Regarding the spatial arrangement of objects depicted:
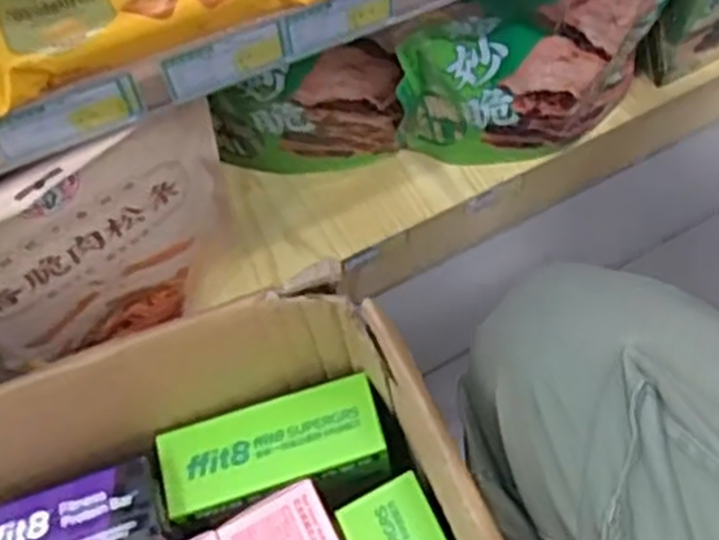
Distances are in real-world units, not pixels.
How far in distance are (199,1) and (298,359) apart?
234 mm

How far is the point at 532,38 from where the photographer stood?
28.76 inches

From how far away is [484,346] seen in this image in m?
0.546

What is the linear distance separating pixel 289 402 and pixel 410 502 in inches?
4.03

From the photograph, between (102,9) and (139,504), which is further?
(139,504)

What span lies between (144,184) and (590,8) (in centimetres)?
39.7

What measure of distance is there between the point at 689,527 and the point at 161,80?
1.229 ft

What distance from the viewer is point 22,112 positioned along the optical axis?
0.476 meters

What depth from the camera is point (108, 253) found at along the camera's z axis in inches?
25.20

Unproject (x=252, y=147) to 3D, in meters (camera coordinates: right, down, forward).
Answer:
(-0.097, -0.116, 0.821)

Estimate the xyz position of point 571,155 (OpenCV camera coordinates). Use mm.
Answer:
(221, -119, 871)

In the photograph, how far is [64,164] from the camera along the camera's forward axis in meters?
0.523

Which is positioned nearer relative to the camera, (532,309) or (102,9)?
(102,9)

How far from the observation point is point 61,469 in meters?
0.584

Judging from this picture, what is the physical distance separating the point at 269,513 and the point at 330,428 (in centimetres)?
6.3

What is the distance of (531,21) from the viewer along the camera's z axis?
2.361ft

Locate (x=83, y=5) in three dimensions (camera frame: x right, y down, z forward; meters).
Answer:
(-0.148, -0.145, 0.481)

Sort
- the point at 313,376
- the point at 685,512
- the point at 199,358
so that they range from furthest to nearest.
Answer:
1. the point at 313,376
2. the point at 199,358
3. the point at 685,512

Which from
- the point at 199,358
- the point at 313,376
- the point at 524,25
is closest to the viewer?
the point at 199,358

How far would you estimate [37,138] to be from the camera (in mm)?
504

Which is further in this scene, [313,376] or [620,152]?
[620,152]

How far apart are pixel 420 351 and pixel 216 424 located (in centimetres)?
50.1

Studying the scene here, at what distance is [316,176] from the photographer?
2.821ft
